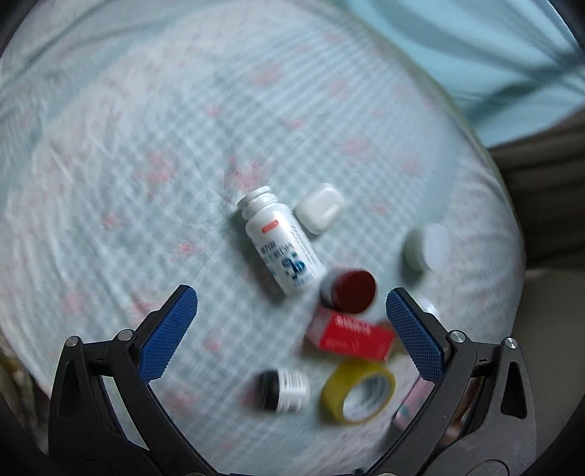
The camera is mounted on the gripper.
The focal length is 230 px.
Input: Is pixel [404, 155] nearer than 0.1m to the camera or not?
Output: No
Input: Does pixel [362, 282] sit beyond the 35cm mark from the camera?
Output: No
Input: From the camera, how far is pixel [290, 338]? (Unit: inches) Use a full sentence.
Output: Measured from the camera, pixel [290, 338] is 9.0in away.
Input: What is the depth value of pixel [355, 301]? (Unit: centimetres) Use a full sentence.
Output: From the viewpoint of this photo, pixel [355, 301] is 22.4cm away.
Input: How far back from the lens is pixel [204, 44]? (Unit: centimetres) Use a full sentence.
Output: Pixel [204, 44] sits 24.9cm from the camera.
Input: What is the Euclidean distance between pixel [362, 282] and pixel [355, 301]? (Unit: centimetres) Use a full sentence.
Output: Between pixel [362, 282] and pixel [355, 301], the distance is 2.2cm.
